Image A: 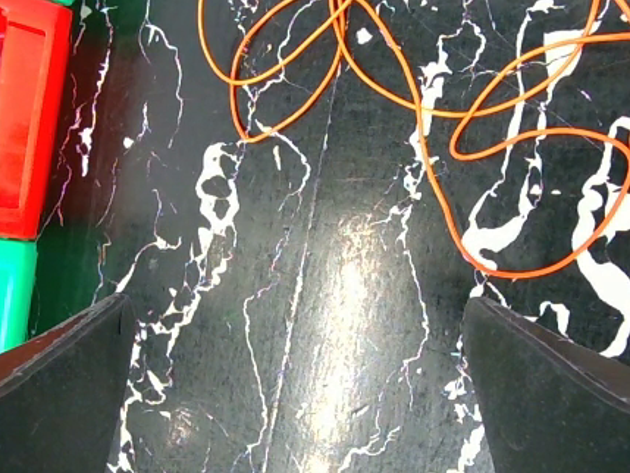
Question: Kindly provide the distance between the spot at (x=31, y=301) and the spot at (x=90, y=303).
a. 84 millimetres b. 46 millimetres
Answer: b

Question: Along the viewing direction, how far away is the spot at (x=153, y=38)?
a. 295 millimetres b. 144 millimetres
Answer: a

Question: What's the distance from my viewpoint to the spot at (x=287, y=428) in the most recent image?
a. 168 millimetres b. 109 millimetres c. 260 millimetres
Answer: c

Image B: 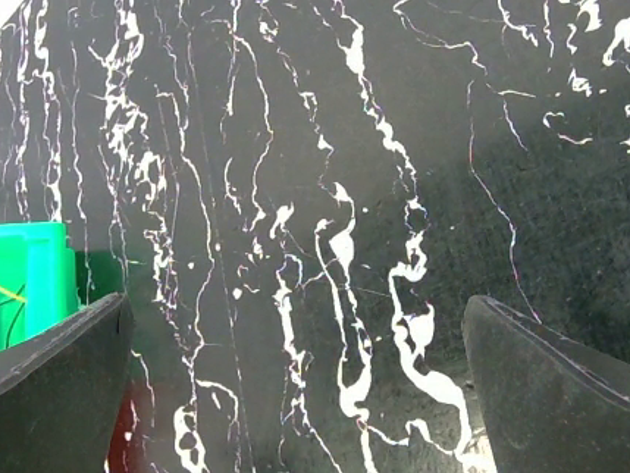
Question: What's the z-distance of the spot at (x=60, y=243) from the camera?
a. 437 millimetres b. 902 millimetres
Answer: a

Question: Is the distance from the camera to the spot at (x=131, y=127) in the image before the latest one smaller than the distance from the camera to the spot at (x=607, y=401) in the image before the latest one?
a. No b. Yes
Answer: a

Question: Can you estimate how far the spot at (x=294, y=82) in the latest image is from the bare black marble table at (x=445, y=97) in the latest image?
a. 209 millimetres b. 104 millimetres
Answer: b

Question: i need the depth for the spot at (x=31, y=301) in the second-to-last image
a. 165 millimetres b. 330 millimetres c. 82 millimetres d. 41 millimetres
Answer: b

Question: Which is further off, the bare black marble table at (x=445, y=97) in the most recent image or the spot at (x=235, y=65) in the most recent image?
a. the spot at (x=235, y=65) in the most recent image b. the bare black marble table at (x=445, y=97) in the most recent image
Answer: a

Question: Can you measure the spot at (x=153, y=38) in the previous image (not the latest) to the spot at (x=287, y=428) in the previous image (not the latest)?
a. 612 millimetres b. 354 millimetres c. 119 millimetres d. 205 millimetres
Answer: d

